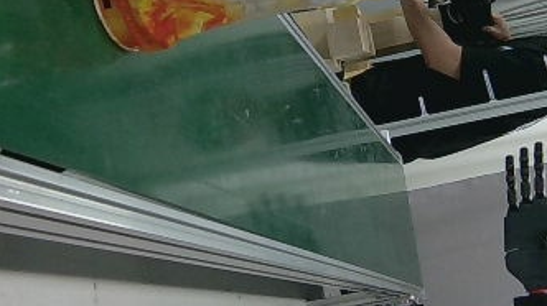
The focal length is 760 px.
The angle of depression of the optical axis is 16 deg.
